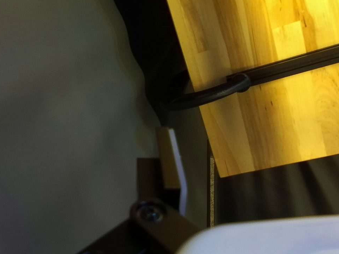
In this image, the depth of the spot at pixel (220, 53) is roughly 0.488 meters.
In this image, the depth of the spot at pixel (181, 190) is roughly 0.110 meters.
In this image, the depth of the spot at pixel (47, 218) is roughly 0.306 meters.
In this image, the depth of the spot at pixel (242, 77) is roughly 0.486 meters.
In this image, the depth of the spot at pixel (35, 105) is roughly 0.323 meters.
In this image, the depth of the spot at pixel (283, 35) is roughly 0.478 meters.
